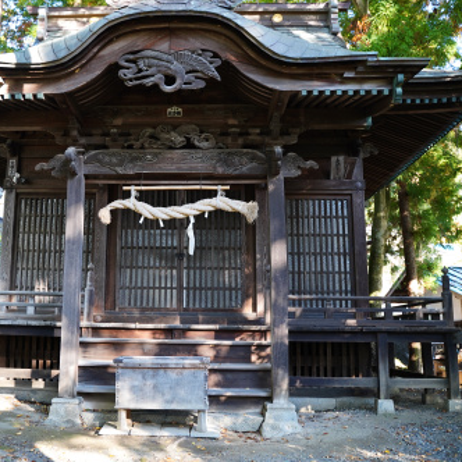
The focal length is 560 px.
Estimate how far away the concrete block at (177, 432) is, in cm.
729.3
